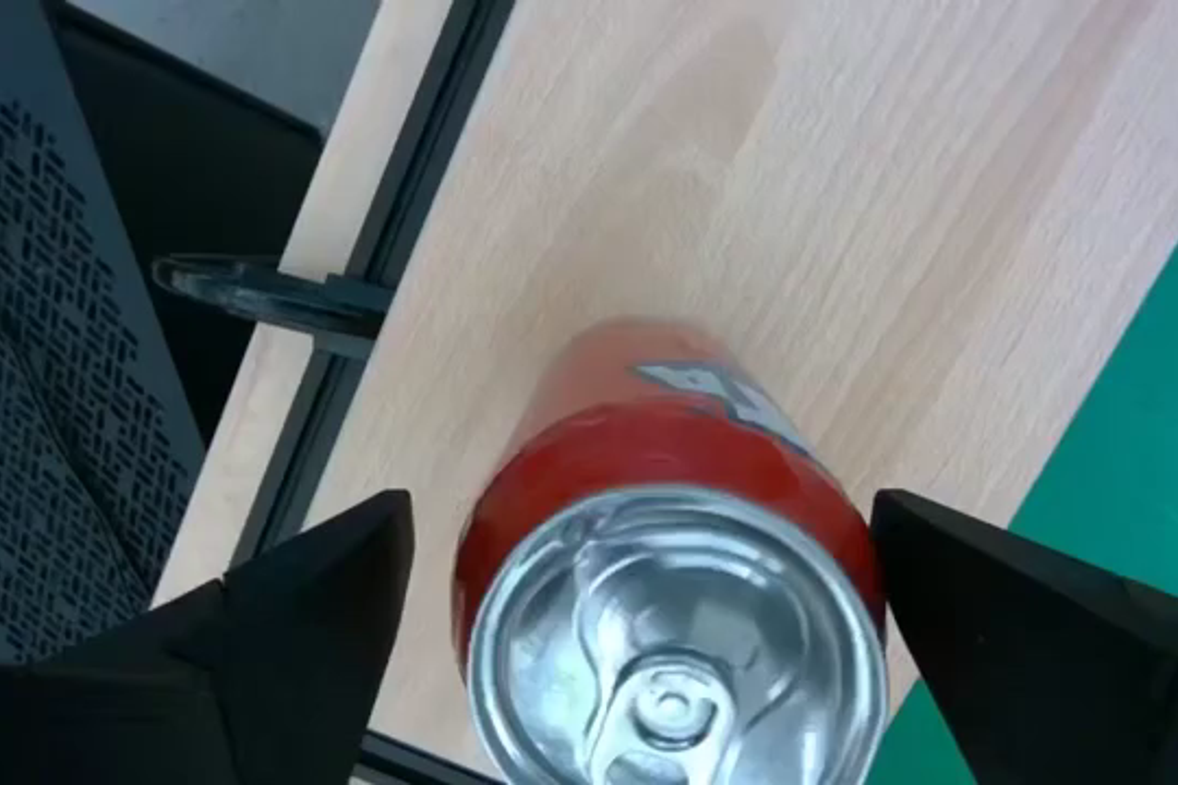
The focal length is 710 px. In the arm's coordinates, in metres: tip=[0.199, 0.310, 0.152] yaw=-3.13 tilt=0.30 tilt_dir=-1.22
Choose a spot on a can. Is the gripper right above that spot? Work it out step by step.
Can: pixel (666, 592)
Going straight down, the gripper lands at: (642, 522)
Offset right in the picture ≈ 0.003 m
Offset up in the picture ≈ -0.002 m
Picture right, in the arm's axes = (cos(yaw), sin(yaw)) = (cos(-3.13), sin(-3.13)) = (-1.000, -0.012)
Picture up, in the arm's axes = (-sin(yaw), cos(yaw)) = (0.012, -1.000)
Move = offset right * picture right + offset up * picture up = 0.003 * (-1.000, -0.012) + (-0.002) * (0.012, -1.000) = (-0.003, 0.002) m
Goal = tip + move = (0.199, 0.310) + (-0.003, 0.002) = (0.196, 0.312) m
Distance to move = sqrt((-0.003)^2 + 0.002^2) = 0.004 m
Lined up (within 0.02 m)? 0.004 < 0.02, so yes
